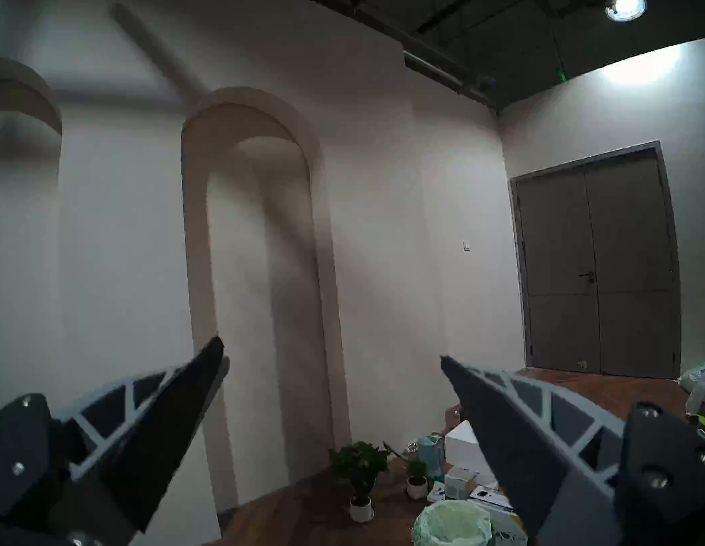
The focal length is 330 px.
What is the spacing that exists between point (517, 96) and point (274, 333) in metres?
3.845

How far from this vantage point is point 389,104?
2.275 metres

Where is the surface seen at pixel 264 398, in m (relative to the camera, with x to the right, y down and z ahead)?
(-0.471, 0.681, 1.714)

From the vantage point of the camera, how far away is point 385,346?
2021 millimetres

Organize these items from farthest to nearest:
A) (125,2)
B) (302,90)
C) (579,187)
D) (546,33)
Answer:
(546,33)
(579,187)
(302,90)
(125,2)

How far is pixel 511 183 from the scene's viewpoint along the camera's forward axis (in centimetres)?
370.3

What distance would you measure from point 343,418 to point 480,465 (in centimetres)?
77.3

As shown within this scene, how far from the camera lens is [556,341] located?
10.950ft

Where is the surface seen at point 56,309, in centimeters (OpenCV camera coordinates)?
(-123.3, 15.5, 116.1)

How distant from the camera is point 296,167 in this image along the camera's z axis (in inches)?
77.31

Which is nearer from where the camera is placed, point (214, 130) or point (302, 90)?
point (214, 130)

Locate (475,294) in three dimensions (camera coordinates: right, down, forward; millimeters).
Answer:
(1154, 204, 3050)

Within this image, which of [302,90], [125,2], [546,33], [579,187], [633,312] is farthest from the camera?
[546,33]

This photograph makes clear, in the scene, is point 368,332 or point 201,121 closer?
point 201,121

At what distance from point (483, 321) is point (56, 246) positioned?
10.481ft

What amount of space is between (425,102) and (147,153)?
2.477 m

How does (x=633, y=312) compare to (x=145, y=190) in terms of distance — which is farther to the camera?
(x=633, y=312)

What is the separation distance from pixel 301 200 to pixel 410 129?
106.0cm

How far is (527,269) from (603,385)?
142.0 cm

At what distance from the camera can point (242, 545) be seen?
1.255 m

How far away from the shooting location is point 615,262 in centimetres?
288.3

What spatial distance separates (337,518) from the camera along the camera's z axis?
1.442m

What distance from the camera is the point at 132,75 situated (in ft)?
4.101
